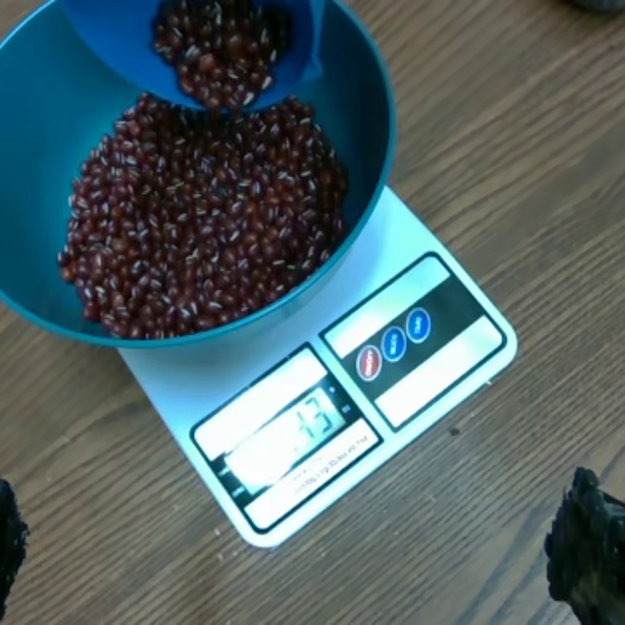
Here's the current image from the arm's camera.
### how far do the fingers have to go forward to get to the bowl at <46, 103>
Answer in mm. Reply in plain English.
Counting only the direction the gripper points, the bowl at <46, 103> is ahead of the jaw tips by 196 mm.

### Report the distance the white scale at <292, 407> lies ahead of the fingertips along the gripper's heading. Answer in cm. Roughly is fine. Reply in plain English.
The forward distance from the fingertips along the gripper's pointing direction to the white scale at <292, 407> is 14 cm.

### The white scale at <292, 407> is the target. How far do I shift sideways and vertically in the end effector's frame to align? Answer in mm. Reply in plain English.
To center the white scale at <292, 407> on the tool axis, the gripper moves 2 mm left and 76 mm down.

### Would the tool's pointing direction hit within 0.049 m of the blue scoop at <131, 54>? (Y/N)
N

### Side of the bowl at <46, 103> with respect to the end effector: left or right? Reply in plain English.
To grasp the bowl at <46, 103>, the jaws have to slide left.

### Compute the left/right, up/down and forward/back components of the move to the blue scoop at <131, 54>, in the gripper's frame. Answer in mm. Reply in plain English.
In the end effector's own frame, reaching the blue scoop at <131, 54> takes a move of 62 mm left, 67 mm up and 161 mm forward.

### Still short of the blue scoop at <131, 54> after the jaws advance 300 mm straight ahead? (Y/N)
N

